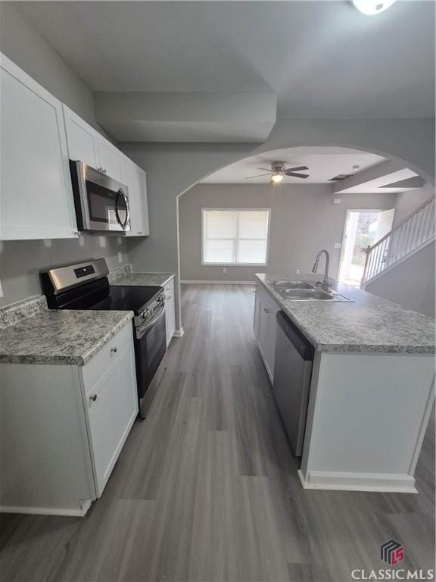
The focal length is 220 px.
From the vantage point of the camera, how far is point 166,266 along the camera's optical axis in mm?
3033

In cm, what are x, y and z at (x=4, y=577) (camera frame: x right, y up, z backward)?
(-91, -122, -95)

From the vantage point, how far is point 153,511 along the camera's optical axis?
1196mm

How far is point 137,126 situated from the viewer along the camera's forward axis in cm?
227

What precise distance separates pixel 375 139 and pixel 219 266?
175 inches

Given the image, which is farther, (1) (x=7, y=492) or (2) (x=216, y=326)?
(2) (x=216, y=326)

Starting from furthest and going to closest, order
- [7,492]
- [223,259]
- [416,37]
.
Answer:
[223,259], [416,37], [7,492]

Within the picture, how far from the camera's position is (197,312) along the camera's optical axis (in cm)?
423

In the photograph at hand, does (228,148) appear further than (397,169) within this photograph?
No

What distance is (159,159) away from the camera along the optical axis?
2750 mm

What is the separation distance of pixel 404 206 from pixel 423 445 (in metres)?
6.23

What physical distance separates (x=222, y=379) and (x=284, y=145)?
2.80m

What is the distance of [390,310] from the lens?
62.2 inches

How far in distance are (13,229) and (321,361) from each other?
1.60 m

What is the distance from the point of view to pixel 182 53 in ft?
5.54

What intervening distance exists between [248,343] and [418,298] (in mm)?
2927

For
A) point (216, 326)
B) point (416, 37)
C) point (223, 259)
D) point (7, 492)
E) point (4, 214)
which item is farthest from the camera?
point (223, 259)

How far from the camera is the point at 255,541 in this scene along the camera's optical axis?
3.56 ft

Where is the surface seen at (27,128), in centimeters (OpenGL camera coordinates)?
(-92, 79, -108)

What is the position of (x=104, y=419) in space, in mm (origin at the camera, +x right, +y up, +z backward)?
(-611, -693, -1202)

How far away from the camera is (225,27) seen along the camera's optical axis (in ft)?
4.82

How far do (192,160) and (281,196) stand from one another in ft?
13.1

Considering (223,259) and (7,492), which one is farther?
(223,259)
